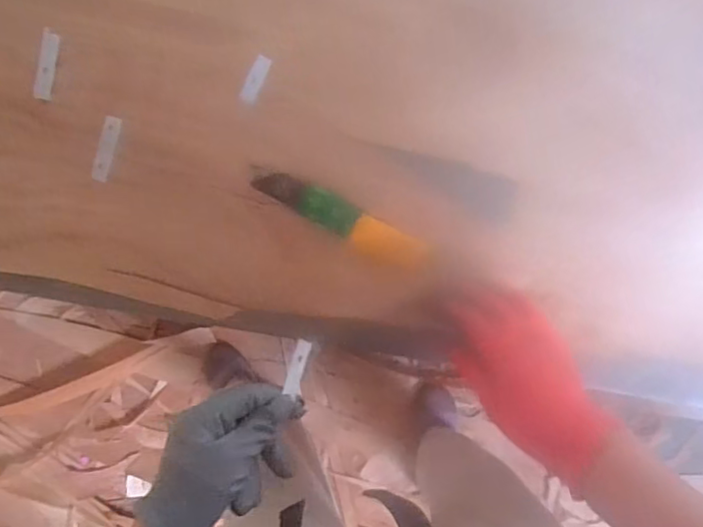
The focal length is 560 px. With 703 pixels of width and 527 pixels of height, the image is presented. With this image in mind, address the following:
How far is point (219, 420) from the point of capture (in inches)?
16.05

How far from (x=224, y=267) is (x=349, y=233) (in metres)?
0.112

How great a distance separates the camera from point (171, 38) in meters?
0.470

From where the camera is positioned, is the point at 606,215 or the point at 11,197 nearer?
the point at 11,197

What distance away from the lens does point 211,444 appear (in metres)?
0.403

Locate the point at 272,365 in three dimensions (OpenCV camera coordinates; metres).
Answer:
(-0.175, 0.226, 1.237)

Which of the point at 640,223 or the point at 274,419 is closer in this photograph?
the point at 274,419

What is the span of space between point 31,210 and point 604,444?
1.560 feet

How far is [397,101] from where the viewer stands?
1.574 ft

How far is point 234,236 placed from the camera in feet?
1.572

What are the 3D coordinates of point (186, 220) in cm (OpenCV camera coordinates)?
(-14.0, -3.7, 47.7)

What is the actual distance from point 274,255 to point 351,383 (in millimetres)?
774

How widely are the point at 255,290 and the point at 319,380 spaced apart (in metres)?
0.753

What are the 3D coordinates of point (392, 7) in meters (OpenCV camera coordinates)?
(0.036, -0.222, 0.487)

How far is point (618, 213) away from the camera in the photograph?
50.6 centimetres

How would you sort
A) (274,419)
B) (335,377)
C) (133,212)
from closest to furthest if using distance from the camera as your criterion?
(274,419)
(133,212)
(335,377)

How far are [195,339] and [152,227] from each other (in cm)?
77.1

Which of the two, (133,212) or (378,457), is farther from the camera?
(378,457)

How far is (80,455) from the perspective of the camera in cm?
121.3

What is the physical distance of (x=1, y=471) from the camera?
1168mm

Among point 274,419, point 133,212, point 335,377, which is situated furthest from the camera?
point 335,377

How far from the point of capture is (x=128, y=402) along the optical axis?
1179 mm

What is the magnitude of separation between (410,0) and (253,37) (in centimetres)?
14.4
